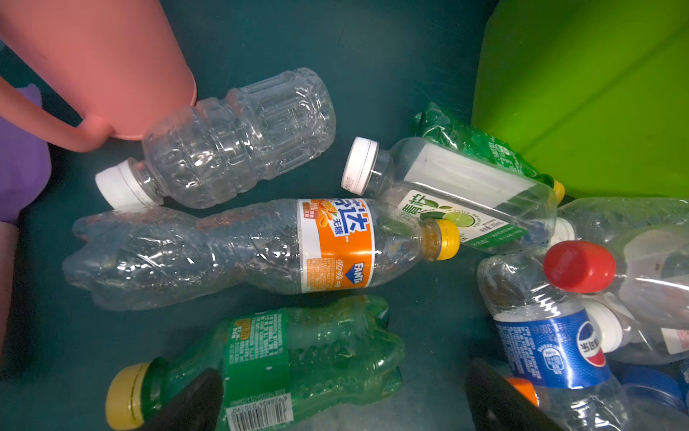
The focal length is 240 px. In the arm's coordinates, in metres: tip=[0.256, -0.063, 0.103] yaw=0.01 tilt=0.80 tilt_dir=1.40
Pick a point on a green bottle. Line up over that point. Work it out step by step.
Green bottle: pixel (300, 361)
Where the gripper would land: (324, 360)
Gap right in the image ≈ -0.013 m
Gap up in the image ≈ 0.000 m
Image right, in the arm's axes = (cos(yaw), sin(yaw)) = (cos(0.01), sin(0.01)) = (1.000, 0.010)
Image up, in the arm's axes = (-sin(yaw), cos(yaw)) = (-0.010, 1.000)
Move = gap right × image right + gap up × image up = -0.013 × (1.000, 0.010) + 0.000 × (-0.010, 1.000) = (-0.013, 0.000) m
Target = tip + move = (0.256, -0.063) + (-0.013, 0.000) = (0.243, -0.063) m
Distance to move = √((-0.013)² + 0.000²) = 0.013 m
Lined up before the move (within 0.02 m)? 0.013 < 0.02, so yes
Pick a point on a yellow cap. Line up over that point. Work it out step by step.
Yellow cap: pixel (123, 400)
Where the gripper would land: (324, 360)
Gap right in the image ≈ -0.101 m
Gap up in the image ≈ -0.016 m
Image right, in the arm's axes = (cos(yaw), sin(yaw)) = (cos(0.01), sin(0.01)) = (1.000, 0.010)
Image up, in the arm's axes = (-sin(yaw), cos(yaw)) = (-0.010, 1.000)
Move = gap right × image right + gap up × image up = -0.101 × (1.000, 0.010) + (-0.016) × (-0.010, 1.000) = (-0.101, -0.017) m
Target = tip + move = (0.256, -0.063) + (-0.101, -0.017) = (0.155, -0.080) m
Distance to move = √((-0.101)² + (-0.017)²) = 0.102 m
Lined up before the move (within 0.02 m)? 0.102 ≥ 0.02, so no
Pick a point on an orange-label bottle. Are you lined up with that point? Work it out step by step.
Orange-label bottle: pixel (336, 222)
Where the gripper would land: (324, 360)
Gap right in the image ≈ 0.006 m
Gap up in the image ≈ 0.073 m
Image right, in the arm's axes = (cos(yaw), sin(yaw)) = (cos(0.01), sin(0.01)) = (1.000, 0.010)
Image up, in the arm's axes = (-sin(yaw), cos(yaw)) = (-0.010, 1.000)
Move = gap right × image right + gap up × image up = 0.006 × (1.000, 0.010) + 0.073 × (-0.010, 1.000) = (0.005, 0.073) m
Target = tip + move = (0.256, -0.063) + (0.005, 0.073) = (0.261, 0.010) m
Distance to move = √(0.005² + 0.073²) = 0.073 m
Lined up (within 0.02 m)? 0.073 ≥ 0.02, so no
